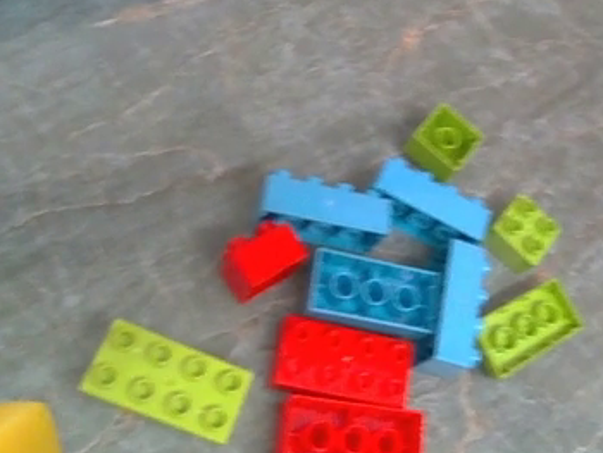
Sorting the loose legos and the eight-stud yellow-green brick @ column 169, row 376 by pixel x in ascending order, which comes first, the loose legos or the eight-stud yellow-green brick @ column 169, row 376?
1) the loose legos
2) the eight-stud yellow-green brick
2
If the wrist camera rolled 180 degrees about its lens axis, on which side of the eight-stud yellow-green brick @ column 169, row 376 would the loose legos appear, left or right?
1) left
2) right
1
